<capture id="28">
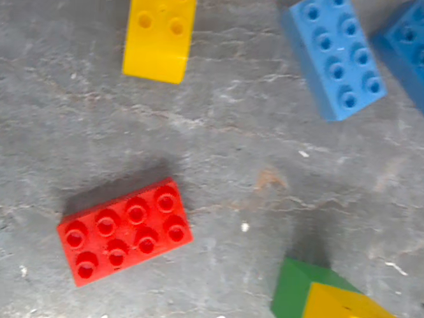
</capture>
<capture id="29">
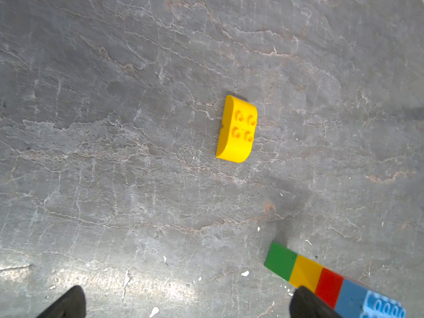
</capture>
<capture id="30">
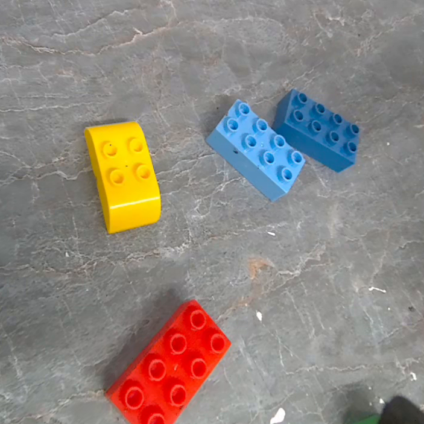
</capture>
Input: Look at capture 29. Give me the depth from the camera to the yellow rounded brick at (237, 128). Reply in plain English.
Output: Somewhere near 215 millimetres.
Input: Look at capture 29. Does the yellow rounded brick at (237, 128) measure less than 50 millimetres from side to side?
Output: yes
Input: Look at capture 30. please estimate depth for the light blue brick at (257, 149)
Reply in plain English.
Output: It's roughly 275 millimetres from the lens.
